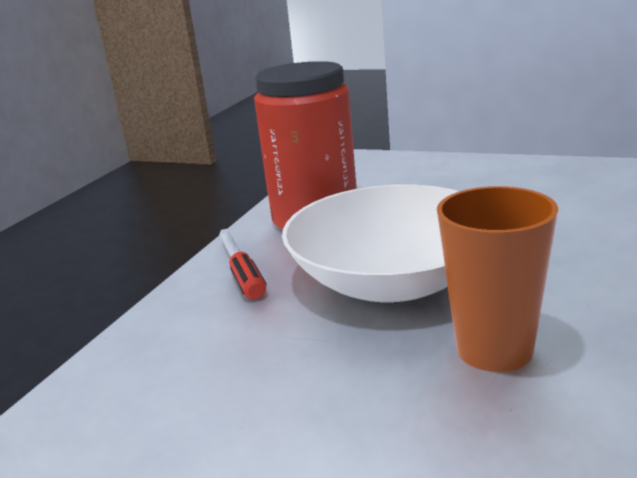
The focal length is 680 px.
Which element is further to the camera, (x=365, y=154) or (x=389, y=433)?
(x=365, y=154)

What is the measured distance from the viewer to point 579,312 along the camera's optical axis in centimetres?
45.8

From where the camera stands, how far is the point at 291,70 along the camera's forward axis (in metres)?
0.591

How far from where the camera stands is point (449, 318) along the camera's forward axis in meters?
0.468

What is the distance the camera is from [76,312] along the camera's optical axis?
2.210 metres

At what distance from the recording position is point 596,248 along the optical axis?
1.764ft

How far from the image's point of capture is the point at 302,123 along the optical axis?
1.858 ft

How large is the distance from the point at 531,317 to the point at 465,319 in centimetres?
3.8

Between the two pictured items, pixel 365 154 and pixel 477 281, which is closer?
pixel 477 281

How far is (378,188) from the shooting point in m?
0.581

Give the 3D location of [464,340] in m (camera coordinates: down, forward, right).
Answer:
(0.061, 0.411, 0.089)

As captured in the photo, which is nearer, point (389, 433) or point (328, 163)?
point (389, 433)

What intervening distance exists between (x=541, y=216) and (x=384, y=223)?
0.193m

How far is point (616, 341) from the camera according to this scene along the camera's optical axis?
425mm

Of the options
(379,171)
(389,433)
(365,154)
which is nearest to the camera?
(389,433)

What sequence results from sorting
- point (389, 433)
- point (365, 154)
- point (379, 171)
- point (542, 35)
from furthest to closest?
point (542, 35)
point (365, 154)
point (379, 171)
point (389, 433)

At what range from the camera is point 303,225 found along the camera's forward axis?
0.545 m

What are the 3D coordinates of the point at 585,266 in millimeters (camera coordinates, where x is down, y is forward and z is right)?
(21, 513, 203)

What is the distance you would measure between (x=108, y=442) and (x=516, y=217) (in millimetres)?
276

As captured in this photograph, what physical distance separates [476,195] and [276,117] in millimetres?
216

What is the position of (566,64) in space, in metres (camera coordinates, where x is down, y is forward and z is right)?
(-0.250, 0.966, 0.355)

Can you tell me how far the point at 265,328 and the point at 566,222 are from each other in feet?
0.935

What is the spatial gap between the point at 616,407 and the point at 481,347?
0.079 meters
